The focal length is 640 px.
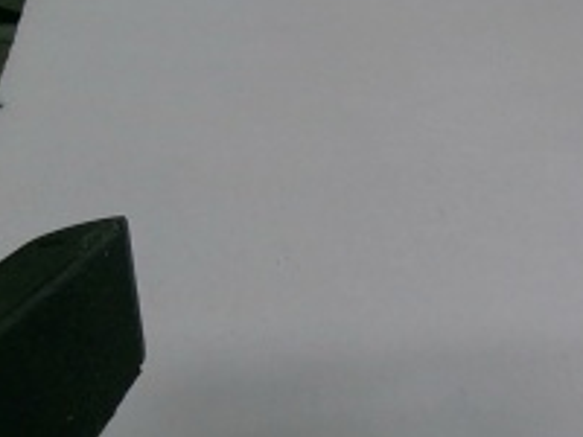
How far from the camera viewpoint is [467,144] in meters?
0.243

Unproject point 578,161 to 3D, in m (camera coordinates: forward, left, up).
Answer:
(0.240, -0.116, 0.023)

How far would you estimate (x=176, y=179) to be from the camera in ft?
0.729

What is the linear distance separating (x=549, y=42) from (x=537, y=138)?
0.073m

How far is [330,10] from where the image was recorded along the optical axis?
0.293m

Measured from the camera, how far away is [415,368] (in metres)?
0.181

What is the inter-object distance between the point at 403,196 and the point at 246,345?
3.10 inches

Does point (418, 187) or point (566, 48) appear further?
point (566, 48)

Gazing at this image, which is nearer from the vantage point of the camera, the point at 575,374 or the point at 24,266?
the point at 24,266

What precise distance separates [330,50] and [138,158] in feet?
0.319

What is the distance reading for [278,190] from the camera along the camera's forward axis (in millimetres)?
222

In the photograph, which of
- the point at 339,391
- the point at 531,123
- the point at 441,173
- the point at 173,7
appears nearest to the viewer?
the point at 339,391

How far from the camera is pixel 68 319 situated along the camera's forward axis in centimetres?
8.0

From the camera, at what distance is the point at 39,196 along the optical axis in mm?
214

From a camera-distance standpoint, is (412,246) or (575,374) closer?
(575,374)

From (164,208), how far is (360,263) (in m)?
0.065

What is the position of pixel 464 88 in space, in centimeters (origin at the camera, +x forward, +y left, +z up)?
(26.5, -7.5, 5.6)

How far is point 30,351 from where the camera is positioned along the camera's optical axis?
0.073 metres

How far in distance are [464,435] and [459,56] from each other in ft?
0.575

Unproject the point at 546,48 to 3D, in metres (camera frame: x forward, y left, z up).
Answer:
(0.289, -0.122, 0.082)

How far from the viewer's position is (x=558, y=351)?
18.6cm

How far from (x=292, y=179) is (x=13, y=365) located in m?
0.160

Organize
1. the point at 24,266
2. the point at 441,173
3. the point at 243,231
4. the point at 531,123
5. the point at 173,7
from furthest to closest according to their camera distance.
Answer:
the point at 173,7, the point at 531,123, the point at 441,173, the point at 243,231, the point at 24,266
